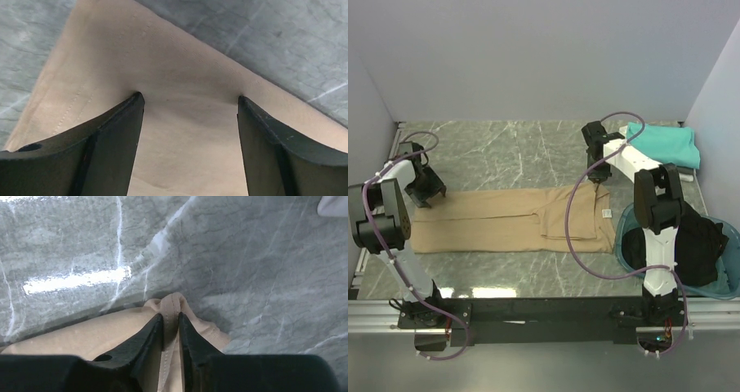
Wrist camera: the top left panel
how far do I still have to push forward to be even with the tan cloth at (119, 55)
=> Approximately 1.0 cm
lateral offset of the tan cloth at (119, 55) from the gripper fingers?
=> 3.5 cm left
